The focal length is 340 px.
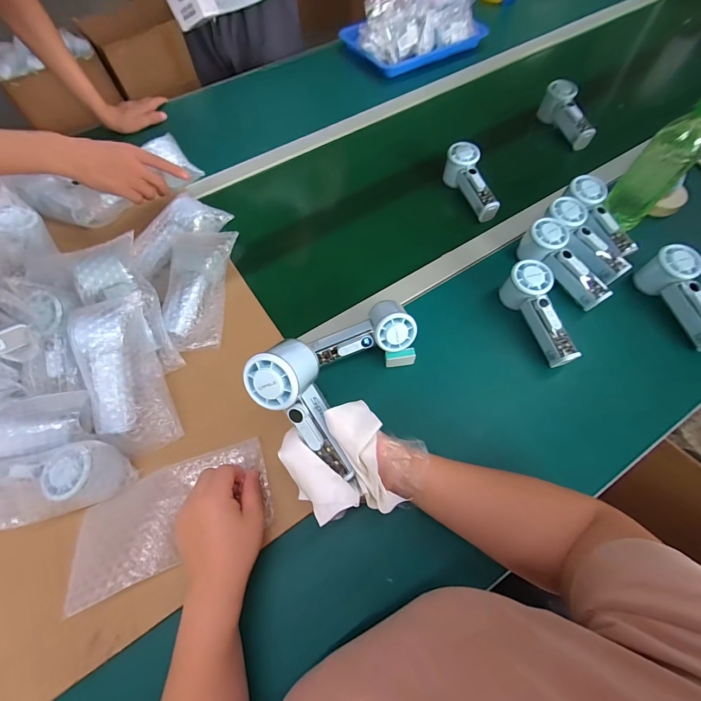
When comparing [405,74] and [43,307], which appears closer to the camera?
[43,307]

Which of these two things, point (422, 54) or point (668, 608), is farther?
point (422, 54)

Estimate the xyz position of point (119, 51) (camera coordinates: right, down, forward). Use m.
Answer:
(-0.984, -1.273, 1.447)

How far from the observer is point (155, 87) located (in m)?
1.533

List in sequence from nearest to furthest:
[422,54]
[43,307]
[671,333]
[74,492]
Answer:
[74,492], [43,307], [671,333], [422,54]

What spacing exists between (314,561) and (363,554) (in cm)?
5.5

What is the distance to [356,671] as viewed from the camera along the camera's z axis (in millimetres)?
251

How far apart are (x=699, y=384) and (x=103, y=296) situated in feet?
2.948

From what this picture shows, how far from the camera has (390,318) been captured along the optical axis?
44.6 cm

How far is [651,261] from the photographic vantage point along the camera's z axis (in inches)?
20.03

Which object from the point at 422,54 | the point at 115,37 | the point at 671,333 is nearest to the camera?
the point at 671,333

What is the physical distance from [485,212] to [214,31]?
3.047 ft

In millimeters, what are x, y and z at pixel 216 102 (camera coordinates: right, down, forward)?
(-333, -615, 841)

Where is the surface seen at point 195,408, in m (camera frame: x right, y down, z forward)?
(-0.215, 0.081, 0.470)

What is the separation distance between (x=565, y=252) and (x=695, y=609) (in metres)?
0.444

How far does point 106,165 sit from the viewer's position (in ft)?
1.756

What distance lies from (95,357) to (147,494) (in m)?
0.175

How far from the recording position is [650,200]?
518 mm

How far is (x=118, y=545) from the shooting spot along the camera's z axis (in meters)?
0.358

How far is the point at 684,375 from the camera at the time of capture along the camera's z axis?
53.4 centimetres

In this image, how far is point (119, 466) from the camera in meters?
0.407

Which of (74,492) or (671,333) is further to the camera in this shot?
(671,333)

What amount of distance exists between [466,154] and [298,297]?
39.9 cm
